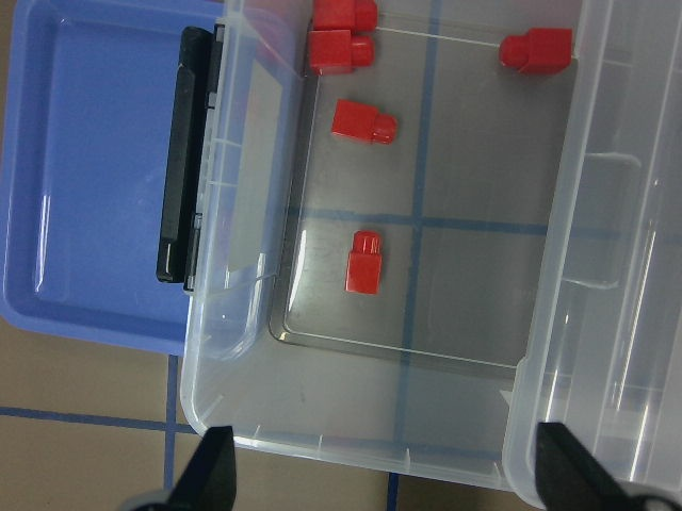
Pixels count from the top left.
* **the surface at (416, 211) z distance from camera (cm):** 49
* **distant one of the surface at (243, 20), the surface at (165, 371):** surface at (165, 371)
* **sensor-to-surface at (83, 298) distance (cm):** 51
